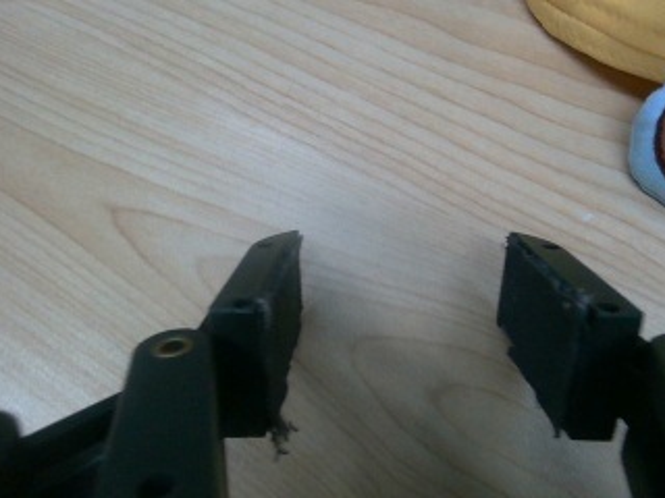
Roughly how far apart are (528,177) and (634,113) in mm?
45

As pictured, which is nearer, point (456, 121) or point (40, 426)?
point (40, 426)

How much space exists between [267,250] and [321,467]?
1.88 inches

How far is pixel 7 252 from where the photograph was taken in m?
0.124

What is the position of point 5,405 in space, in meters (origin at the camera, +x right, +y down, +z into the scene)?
(-0.073, 0.035, 0.105)

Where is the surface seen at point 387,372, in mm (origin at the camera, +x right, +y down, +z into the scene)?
(13, 28, 104)

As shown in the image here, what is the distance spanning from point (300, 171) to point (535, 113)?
7.5 centimetres

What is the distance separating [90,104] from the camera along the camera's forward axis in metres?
0.147

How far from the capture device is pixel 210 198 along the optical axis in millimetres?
128

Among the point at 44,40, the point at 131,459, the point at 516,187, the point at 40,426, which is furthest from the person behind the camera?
the point at 44,40

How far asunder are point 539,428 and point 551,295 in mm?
40

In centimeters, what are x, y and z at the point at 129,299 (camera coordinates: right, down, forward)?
(-5.0, 1.3, 11.6)

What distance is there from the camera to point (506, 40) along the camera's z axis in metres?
0.152

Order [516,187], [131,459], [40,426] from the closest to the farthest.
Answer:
[131,459] < [40,426] < [516,187]

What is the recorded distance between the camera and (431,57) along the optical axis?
0.150 m

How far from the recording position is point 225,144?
0.449 feet

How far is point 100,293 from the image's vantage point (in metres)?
0.117

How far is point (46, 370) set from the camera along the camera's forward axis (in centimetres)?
10.9

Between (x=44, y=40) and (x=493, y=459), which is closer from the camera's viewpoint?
(x=493, y=459)

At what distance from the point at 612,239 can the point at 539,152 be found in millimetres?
32

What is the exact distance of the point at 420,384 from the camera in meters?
0.102

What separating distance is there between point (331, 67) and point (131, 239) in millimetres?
83

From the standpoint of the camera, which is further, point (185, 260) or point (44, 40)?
point (44, 40)
